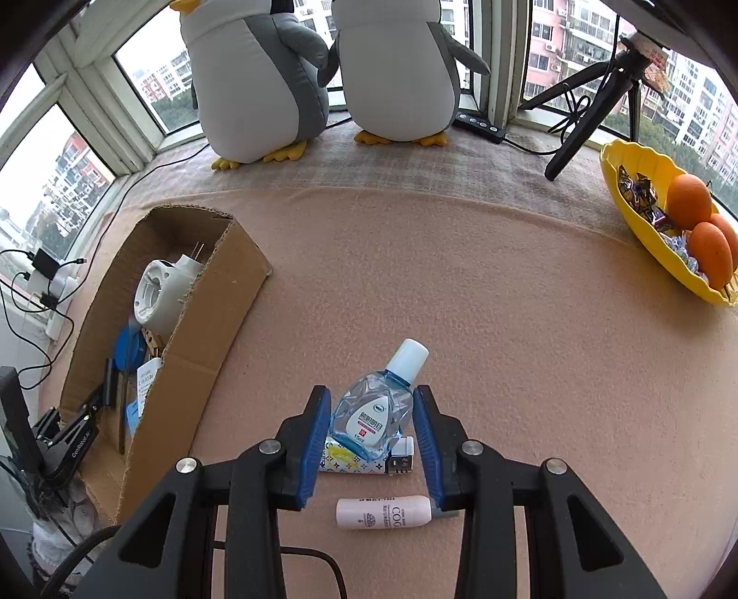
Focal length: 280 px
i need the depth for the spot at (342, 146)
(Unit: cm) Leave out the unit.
29.4
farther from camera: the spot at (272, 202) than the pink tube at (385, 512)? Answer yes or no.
yes
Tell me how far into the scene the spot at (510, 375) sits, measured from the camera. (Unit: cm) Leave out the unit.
17.0
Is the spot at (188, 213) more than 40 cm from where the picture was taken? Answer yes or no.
no
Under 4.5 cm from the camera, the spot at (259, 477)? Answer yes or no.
no
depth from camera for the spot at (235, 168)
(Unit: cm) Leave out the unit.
31.9
